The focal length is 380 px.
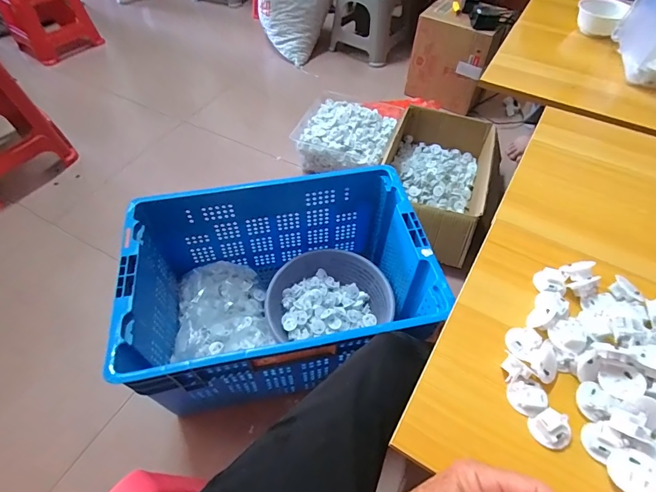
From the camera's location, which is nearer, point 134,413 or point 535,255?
point 535,255

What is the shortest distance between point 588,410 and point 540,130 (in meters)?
0.426

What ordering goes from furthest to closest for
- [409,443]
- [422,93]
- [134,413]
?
[422,93] → [134,413] → [409,443]

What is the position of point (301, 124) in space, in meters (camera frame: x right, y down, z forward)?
(-0.087, -0.399, 1.258)

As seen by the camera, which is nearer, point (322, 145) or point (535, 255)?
point (535, 255)

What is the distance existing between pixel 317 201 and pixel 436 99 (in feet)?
2.856

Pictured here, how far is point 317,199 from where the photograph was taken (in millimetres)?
900

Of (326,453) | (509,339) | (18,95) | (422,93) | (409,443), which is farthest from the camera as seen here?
(422,93)

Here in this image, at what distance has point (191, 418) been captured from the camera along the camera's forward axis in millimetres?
825

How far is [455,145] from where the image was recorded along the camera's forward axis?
1335 millimetres

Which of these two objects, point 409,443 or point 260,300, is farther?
point 260,300

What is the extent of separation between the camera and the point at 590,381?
1.109ft

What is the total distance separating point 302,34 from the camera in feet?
5.543

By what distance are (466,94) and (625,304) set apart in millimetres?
1272

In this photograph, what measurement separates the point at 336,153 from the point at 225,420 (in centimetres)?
80.8

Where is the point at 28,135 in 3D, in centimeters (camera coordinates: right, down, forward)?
(-89.4, -32.9, 113.9)

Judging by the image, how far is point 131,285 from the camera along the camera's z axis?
27.23 inches

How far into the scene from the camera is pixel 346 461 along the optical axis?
17.53 inches

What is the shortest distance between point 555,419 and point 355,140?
3.283 ft

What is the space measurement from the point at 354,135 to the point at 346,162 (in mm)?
86

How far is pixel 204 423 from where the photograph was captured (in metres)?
0.845

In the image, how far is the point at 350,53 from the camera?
1.763 meters

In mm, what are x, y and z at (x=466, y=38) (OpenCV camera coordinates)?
(482, -724, 1336)
